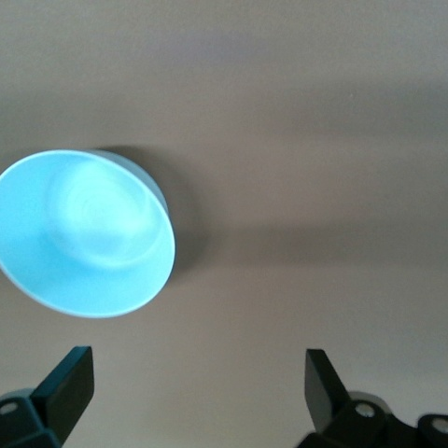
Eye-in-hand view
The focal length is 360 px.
You're looking through the wrist camera. How would you move to aim straight at the light blue bowl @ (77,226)? Give it in centimetres.
left 10.0cm; up 4.6cm
please estimate depth for the light blue bowl
Give it in centimetres.
around 27.1cm
